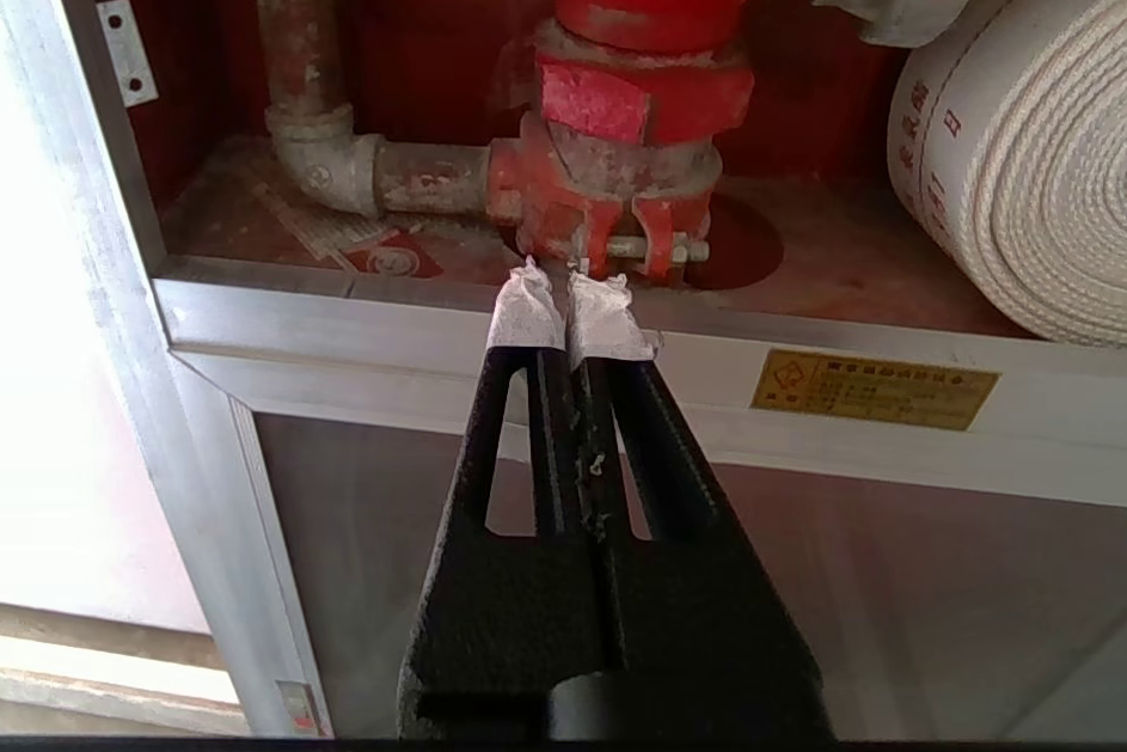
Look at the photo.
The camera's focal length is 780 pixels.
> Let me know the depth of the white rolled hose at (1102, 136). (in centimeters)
Its depth is about 28.5 cm.
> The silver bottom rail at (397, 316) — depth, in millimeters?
It's 334 mm away.
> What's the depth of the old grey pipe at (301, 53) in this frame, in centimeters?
Estimated at 34.5 cm.
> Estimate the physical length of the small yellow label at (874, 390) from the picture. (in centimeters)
9.1 cm end to end.
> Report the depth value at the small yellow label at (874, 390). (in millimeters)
Somewhere near 325 mm.
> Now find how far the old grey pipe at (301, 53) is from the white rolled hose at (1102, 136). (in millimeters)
Roughly 319 mm.
